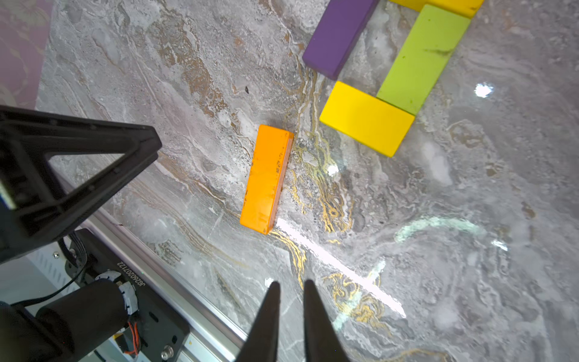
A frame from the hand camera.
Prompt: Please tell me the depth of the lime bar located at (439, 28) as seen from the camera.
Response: 0.130 metres

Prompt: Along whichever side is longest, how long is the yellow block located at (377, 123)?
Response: 0.059 metres

